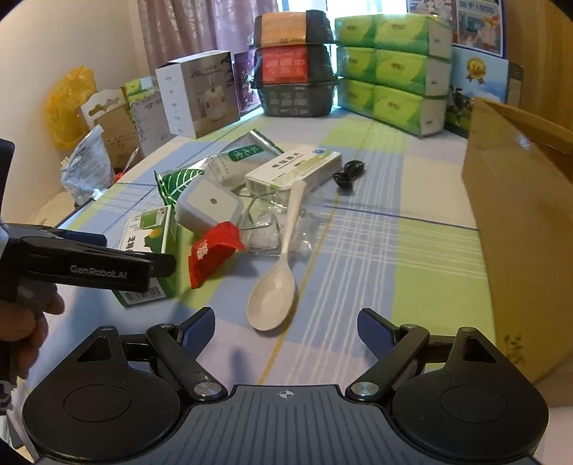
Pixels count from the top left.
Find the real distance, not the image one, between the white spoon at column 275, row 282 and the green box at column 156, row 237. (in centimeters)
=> approximately 12.8 cm
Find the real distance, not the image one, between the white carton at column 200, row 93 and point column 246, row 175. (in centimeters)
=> approximately 31.5 cm
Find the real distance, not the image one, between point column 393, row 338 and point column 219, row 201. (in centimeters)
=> approximately 22.8 cm
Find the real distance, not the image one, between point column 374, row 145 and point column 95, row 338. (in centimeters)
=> approximately 46.7 cm
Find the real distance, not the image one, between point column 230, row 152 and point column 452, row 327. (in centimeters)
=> approximately 32.6 cm
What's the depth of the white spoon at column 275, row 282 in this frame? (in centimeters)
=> approximately 21.9 cm
